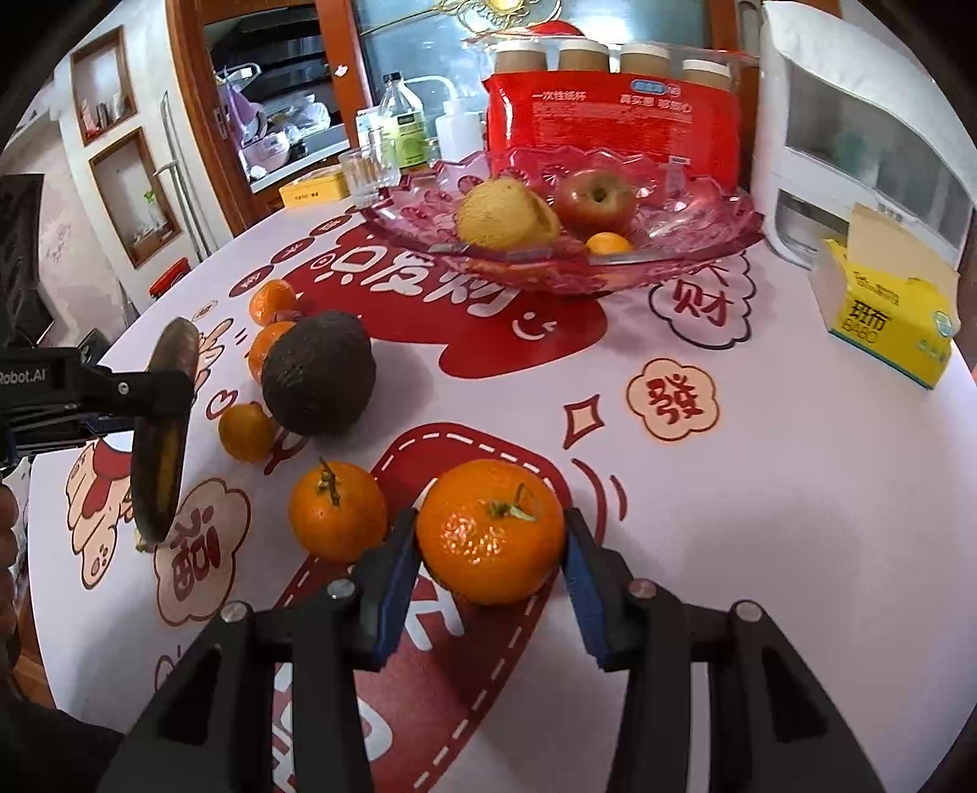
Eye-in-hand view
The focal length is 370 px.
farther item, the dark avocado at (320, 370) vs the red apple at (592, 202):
the red apple
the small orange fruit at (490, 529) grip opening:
4.2 centimetres
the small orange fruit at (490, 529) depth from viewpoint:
9.4 centimetres
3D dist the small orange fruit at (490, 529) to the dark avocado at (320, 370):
10.3 centimetres
